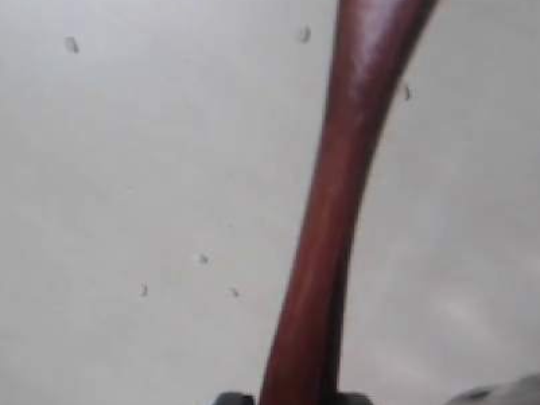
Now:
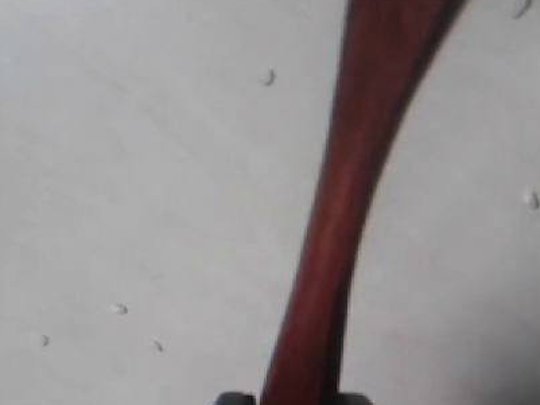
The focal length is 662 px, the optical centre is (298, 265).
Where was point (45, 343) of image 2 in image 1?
[143, 292]
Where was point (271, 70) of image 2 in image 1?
[306, 27]
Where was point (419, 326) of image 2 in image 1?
[460, 261]
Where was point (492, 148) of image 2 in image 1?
[510, 77]
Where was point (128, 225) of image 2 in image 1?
[201, 181]
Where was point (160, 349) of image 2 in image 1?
[236, 294]
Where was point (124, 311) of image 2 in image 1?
[204, 260]
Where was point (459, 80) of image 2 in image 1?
[473, 14]
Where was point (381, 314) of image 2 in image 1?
[424, 251]
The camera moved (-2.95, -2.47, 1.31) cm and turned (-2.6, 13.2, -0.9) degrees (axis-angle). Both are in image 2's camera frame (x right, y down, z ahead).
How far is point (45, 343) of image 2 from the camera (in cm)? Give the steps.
Match in image 1: (143, 292)
Lens distortion: small
Corrected for the turn = (143, 292) rotated by (2.6, -13.2, 0.9) degrees = (-30, 259)
Disparity in y = 259 - 343 = -84 px
Pixels from centre = 259 - 265 = -6 px
Depth = (focal length * move down - pixels from centre * move ahead) / disparity = (662 * (-2.47) - (-6) * 1.31) / (-84) = (-1635.14 - (-7.86)) / (-84) = -1627.28 / (-84) = 19.4 cm
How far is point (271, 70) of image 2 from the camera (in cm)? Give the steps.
Match in image 1: (306, 27)
Lens distortion: small
Corrected for the turn = (306, 27) rotated by (2.6, -13.2, 0.9) degrees = (154, -15)
Disparity in x = 154 - 271 = -117 px
Pixels from centre = 154 - 298 = -144 px
Depth = (focal length * move right - pixels from centre * move ahead) / disparity = (662 * (-2.95) - (-144) * 1.31) / (-117) = (-1952.9 - (-188.64)) / (-117) = -1764.26 / (-117) = 15.1 cm
